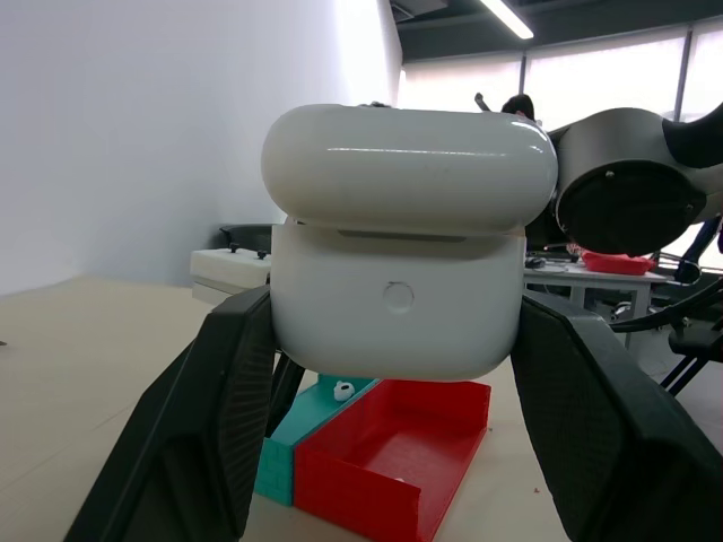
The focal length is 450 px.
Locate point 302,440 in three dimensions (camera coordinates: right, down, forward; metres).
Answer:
(-0.033, 0.095, 0.251)

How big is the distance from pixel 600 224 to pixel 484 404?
166mm

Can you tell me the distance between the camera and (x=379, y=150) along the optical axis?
0.236 feet

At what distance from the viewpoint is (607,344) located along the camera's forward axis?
2.68 inches

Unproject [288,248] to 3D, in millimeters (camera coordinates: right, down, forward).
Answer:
(-14, -5, 86)

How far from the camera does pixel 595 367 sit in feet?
0.208

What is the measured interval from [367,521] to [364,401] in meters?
0.102

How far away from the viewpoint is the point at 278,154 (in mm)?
74

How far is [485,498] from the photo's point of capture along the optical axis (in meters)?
0.270

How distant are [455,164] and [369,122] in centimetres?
1.6

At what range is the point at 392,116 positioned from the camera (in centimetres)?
7.4

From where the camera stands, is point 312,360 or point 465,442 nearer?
point 312,360

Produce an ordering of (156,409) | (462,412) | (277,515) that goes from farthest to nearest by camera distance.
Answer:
(462,412) → (277,515) → (156,409)

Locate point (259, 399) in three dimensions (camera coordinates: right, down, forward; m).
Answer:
(-0.018, 0.023, 0.080)

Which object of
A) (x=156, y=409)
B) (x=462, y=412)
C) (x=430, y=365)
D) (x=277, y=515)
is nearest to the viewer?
(x=156, y=409)

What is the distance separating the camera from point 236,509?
0.068 m

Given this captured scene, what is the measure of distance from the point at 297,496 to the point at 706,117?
286 millimetres

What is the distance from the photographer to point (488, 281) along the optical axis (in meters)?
0.084

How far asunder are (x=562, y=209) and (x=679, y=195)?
2.18 inches

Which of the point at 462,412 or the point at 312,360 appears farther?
the point at 462,412

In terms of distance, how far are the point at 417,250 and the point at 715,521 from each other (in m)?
0.057

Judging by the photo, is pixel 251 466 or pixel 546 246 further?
pixel 546 246

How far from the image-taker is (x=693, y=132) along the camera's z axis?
215 millimetres
